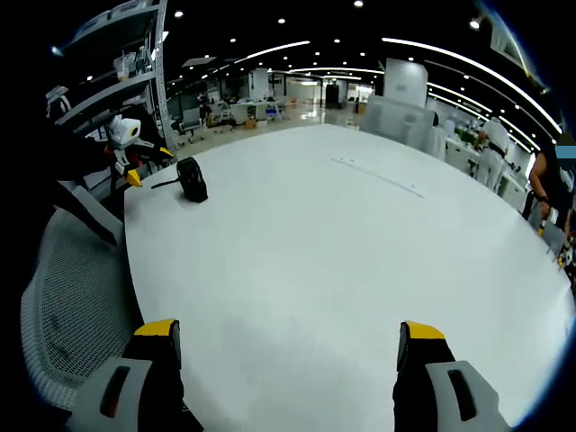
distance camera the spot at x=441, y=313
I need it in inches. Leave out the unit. 6.9
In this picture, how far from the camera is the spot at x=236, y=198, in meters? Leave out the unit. 0.363
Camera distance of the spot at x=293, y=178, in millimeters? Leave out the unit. 420
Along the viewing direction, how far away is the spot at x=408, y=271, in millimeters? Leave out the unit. 230
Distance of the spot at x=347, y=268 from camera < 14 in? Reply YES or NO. YES
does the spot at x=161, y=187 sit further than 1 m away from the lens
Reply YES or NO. NO
